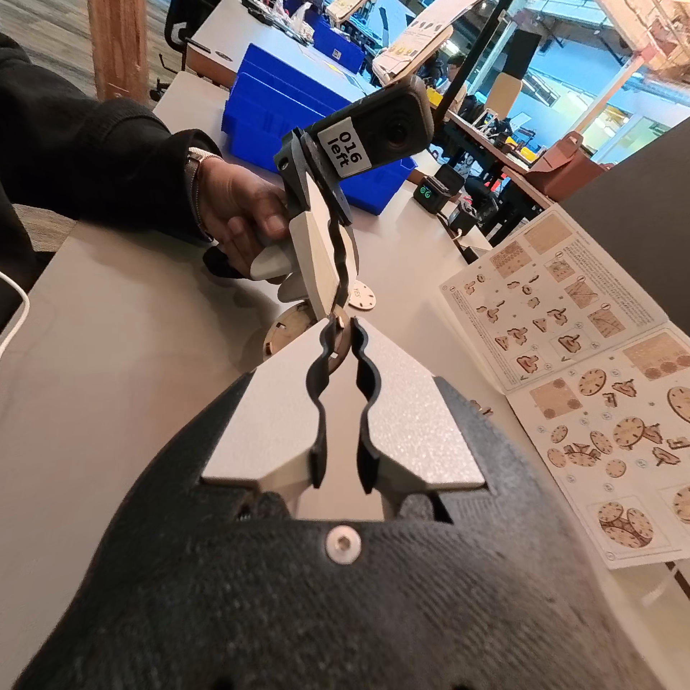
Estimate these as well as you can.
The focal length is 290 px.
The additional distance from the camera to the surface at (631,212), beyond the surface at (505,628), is 31 centimetres.
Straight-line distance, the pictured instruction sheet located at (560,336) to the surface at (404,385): 34 centimetres.
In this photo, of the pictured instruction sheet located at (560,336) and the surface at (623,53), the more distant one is the surface at (623,53).
